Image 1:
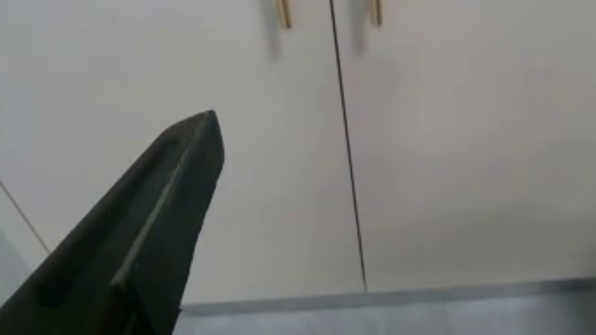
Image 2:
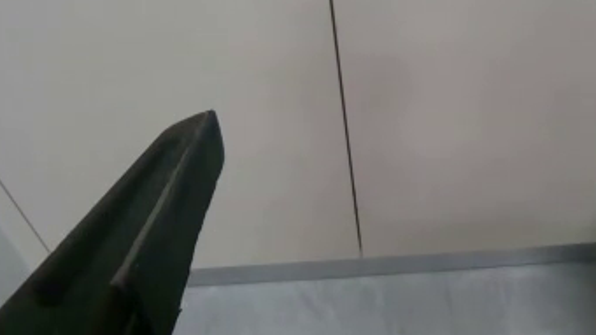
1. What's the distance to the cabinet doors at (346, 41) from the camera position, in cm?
About 52.7 cm from the camera.
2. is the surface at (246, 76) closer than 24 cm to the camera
no
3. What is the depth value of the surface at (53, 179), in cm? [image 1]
I'd estimate 66.7 cm.
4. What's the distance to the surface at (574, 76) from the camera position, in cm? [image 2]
It's 53.9 cm away.
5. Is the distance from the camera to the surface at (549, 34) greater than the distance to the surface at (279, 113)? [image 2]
no
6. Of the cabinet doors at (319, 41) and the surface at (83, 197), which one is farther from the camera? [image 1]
The surface at (83, 197) is farther.
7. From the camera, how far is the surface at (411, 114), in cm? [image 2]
Its depth is about 58.2 cm.
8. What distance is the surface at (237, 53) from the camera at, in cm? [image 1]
I'd say 54.2 cm.
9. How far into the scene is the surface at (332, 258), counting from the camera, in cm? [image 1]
The depth is 74.7 cm.
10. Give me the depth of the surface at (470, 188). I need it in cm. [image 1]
The surface at (470, 188) sits about 65.3 cm away.
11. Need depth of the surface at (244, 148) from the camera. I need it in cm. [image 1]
Looks like 62.3 cm.
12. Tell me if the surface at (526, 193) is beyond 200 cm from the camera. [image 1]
no
